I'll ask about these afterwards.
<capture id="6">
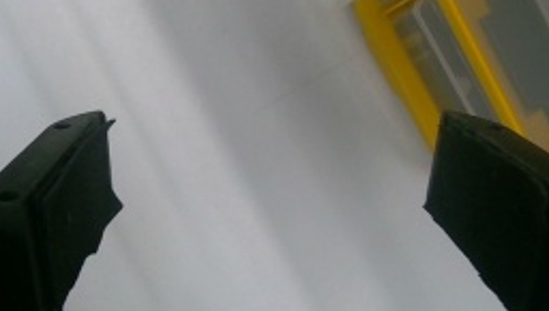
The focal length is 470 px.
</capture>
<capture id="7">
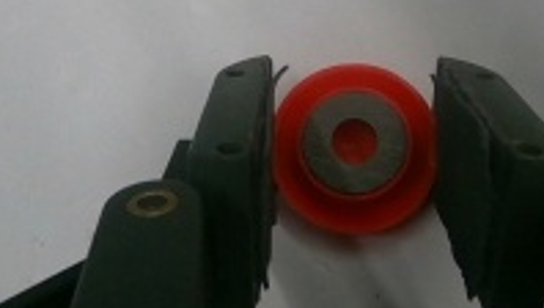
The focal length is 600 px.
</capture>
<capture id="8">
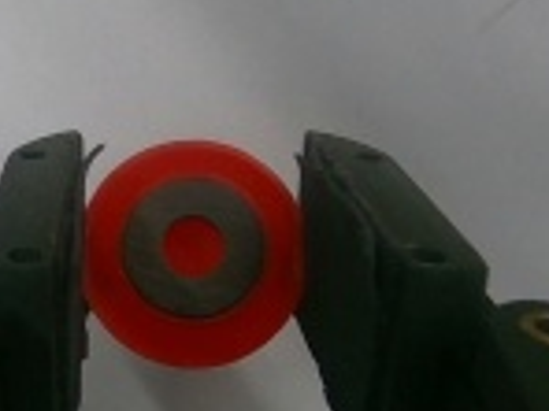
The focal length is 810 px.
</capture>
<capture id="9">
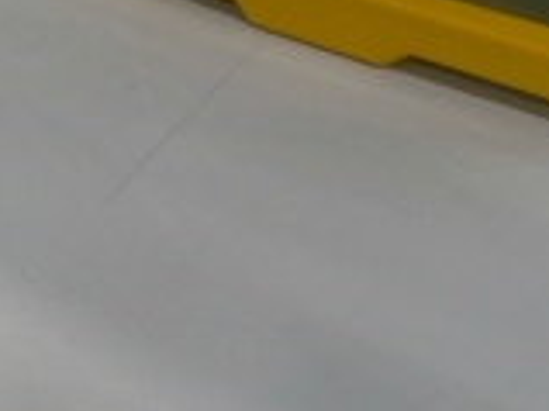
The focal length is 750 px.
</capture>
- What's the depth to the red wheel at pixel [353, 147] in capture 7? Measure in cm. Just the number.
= 8.9
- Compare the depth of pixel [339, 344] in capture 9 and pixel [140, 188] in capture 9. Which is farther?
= pixel [140, 188] in capture 9
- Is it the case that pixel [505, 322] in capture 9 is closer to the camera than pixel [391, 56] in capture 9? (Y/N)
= Y
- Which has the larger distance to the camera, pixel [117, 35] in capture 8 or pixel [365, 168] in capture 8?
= pixel [117, 35] in capture 8
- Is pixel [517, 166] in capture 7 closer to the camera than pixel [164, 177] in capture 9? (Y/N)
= Y
